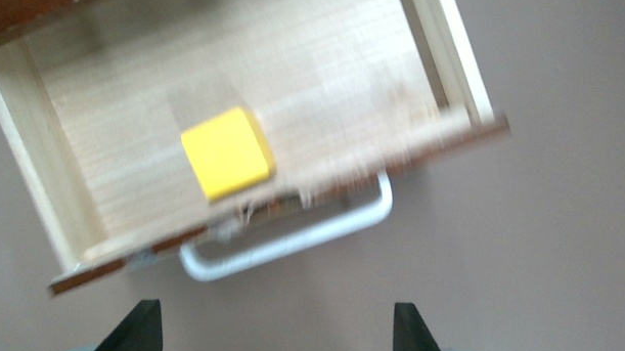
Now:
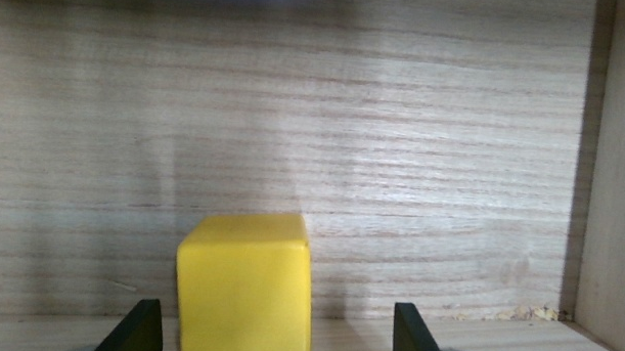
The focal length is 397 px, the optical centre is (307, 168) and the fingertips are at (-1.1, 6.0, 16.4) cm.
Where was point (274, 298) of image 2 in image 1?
[236, 143]
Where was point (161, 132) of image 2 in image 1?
[159, 98]
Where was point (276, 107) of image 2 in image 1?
[213, 59]
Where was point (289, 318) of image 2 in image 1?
[249, 151]
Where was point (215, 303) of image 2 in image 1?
[208, 158]
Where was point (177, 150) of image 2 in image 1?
[172, 104]
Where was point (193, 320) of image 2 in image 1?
[201, 171]
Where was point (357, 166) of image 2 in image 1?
[270, 69]
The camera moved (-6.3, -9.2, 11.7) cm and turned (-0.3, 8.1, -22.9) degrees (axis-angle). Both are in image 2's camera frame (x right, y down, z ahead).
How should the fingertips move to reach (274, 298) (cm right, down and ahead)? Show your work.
Match in image 1: (236, 143)
Lens distortion: small
Corrected for the turn = (236, 143) rotated by (0.3, -8.1, 22.9) degrees = (194, 102)
Disparity in y = 102 - 298 = -196 px
Pixels from centre = 102 - 168 = -66 px
Depth = (focal length * move down - pixels from centre * move ahead) / disparity = (397 * (-9.2) - (-66) * 11.7) / (-196) = (-3652.4 - (-772.2)) / (-196) = -2880.2 / (-196) = 14.7 cm
Right of the camera = (x - centre x) * depth / focal length = (274 - 307) * 14.7 / 397 = -1.2 cm
Down from the camera = (y - centre y) * depth / focal length = (298 - 168) * 14.7 / 397 = 4.8 cm
Offset = (right, down, depth) - fingertips = (-1.2, 4.8, 14.7) - (-1.1, 6.0, 16.4) = (-0.1, -1.2, -1.7) cm
If I closed now, would that point be between the fingertips? maybe
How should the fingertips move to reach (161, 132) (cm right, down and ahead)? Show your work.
Match in image 1: (159, 98)
Lens distortion: small
Corrected for the turn = (159, 98) rotated by (0.3, -8.1, 22.9) degrees = (135, 25)
Disparity in y = 25 - 132 = -107 px
Pixels from centre = 25 - 168 = -143 px
Depth = (focal length * move down - pixels from centre * move ahead) / disparity = (397 * (-9.2) - (-143) * 11.7) / (-107) = (-3652.4 - (-1673.1)) / (-107) = -1979.3 / (-107) = 18.5 cm
Right of the camera = (x - centre x) * depth / focal length = (161 - 307) * 18.5 / 397 = -6.8 cm
Down from the camera = (y - centre y) * depth / focal length = (132 - 168) * 18.5 / 397 = -1.7 cm
Offset = (right, down, depth) - fingertips = (-6.8, -1.7, 18.5) - (-1.1, 6.0, 16.4) = (-5.7, -7.7, 2.1) cm
If I closed now, would that point be between the fingertips? no
